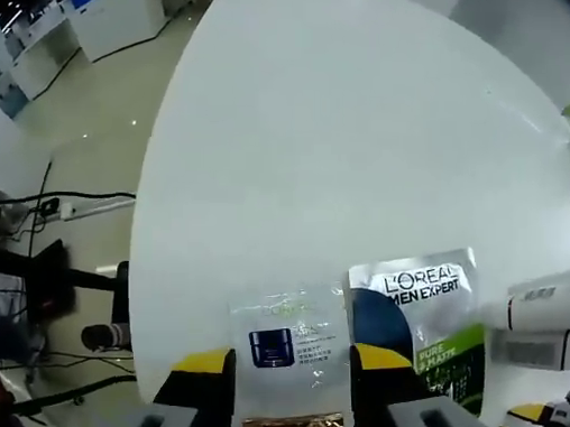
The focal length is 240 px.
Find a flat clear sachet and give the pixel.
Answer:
(286,345)

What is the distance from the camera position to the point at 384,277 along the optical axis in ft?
0.444

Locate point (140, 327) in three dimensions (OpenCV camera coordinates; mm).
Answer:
(-91, 69, 115)

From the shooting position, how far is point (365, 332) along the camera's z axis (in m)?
0.121

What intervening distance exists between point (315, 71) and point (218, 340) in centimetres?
24.1

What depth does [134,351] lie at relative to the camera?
10.9cm

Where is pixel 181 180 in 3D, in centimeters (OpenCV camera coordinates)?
(-7.0, -2.3, 15.0)

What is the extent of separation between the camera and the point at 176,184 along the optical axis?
0.149m

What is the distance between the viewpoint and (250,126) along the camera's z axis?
0.557 feet

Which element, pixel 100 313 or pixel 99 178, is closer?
pixel 100 313

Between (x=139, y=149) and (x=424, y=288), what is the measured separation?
4.228 ft

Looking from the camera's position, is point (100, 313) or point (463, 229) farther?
point (100, 313)

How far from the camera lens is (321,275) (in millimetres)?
135

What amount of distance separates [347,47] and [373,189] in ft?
0.674

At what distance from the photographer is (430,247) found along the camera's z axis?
0.476 ft

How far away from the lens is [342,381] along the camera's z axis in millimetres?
111

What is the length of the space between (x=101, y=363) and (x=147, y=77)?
1.696m

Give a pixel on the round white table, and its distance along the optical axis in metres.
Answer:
(367, 159), 0.167 metres
